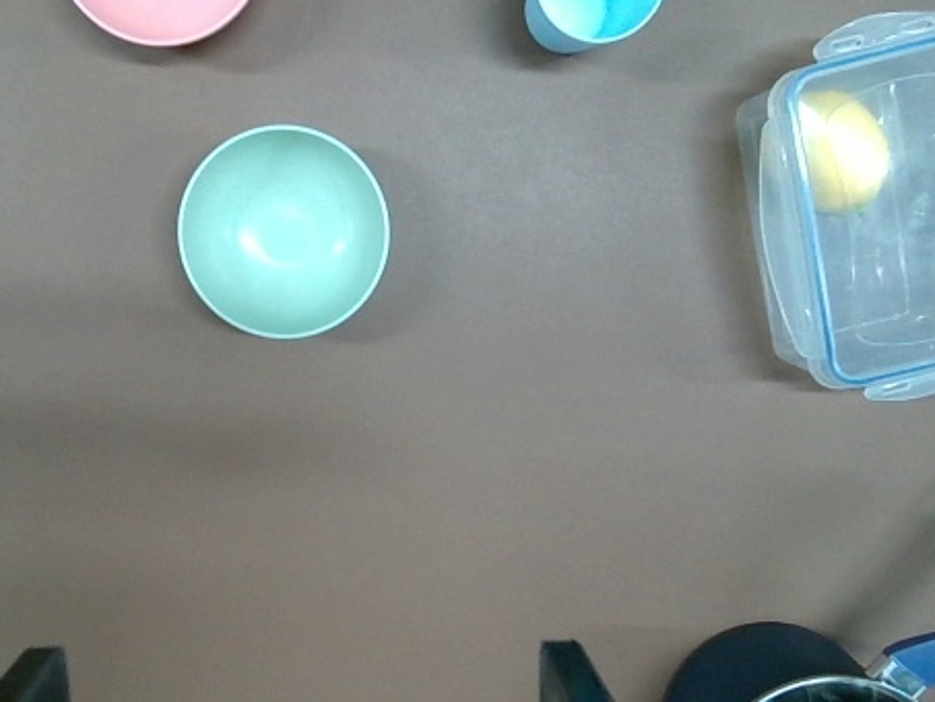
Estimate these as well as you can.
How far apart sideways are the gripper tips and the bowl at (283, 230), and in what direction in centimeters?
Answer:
3.8 cm to the left
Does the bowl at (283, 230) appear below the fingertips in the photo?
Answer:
no
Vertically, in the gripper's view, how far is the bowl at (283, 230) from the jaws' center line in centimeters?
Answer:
10.5 cm up
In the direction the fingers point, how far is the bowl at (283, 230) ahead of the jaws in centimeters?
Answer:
roughly 40.7 cm
